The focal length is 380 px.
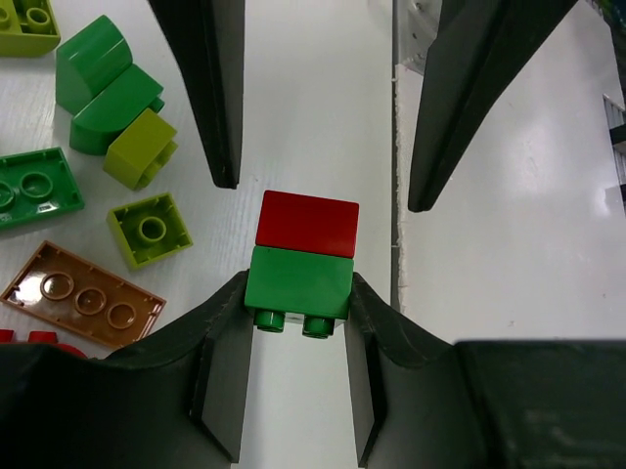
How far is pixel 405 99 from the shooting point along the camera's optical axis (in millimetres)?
365

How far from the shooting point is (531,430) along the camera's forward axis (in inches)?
1.14

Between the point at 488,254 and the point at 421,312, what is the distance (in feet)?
0.390

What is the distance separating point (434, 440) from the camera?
4.8 cm

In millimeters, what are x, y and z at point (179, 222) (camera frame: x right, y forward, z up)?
(-73, 205, 7)

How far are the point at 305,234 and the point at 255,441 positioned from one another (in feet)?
0.530

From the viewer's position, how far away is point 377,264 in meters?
0.305

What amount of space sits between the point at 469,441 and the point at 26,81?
9.96 inches

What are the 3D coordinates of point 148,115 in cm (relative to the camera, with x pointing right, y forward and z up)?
(-8.8, 20.0, 6.2)

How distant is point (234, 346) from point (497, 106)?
465 mm

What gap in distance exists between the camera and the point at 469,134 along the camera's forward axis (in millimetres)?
101

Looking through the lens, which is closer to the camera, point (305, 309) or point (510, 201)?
point (305, 309)

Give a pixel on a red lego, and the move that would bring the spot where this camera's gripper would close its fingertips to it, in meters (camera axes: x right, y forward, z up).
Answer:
[308,226], offset (0.004, -0.027, 0.021)

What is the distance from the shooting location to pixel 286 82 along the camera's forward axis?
295 millimetres

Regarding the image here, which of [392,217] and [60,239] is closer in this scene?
[60,239]

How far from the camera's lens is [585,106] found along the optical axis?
62.3 cm

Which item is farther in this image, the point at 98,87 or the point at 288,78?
the point at 288,78

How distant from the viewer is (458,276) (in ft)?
1.148

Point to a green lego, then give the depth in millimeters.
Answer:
(298, 281), 117 millimeters
